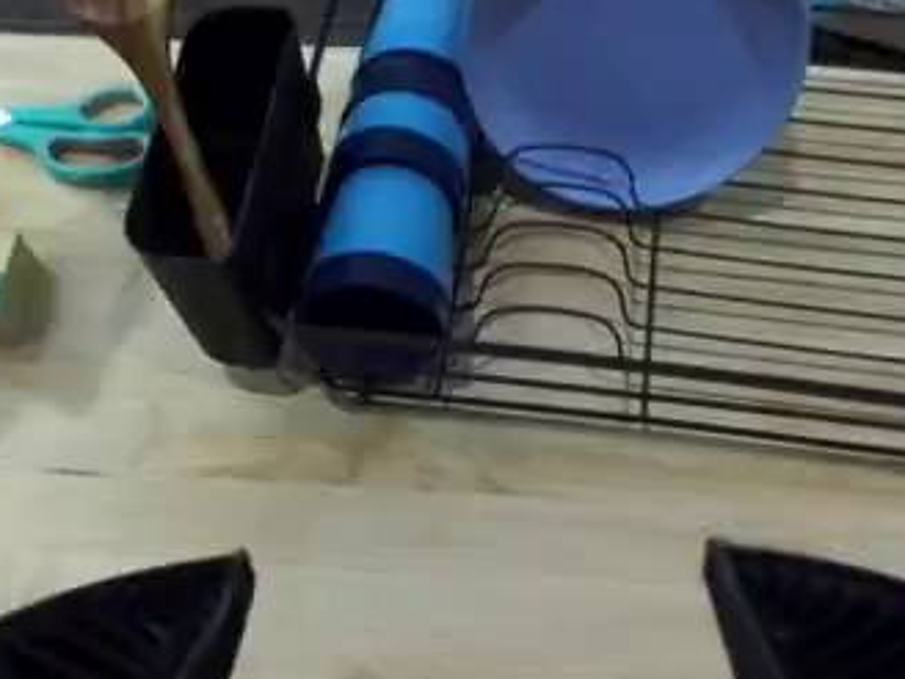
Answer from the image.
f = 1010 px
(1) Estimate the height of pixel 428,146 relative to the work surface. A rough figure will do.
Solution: It's 9 cm up.
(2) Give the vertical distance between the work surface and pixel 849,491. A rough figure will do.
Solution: It's 0 cm up.
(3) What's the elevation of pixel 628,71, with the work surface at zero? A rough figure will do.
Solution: Its height is 9 cm.
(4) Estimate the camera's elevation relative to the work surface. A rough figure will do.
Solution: It's 49 cm up.
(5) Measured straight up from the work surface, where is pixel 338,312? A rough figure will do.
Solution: Its height is 7 cm.
